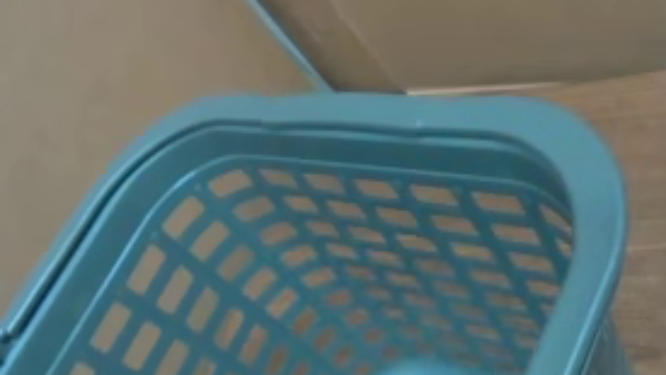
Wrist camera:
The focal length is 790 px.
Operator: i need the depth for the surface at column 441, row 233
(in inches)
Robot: 15.1 in
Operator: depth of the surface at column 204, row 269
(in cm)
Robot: 48.1 cm
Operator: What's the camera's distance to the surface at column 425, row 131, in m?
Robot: 0.325 m
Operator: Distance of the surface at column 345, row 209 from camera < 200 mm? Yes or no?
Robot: no
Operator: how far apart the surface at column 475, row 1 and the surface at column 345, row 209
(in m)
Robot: 0.347 m
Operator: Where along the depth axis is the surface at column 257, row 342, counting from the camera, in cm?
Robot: 50.6 cm
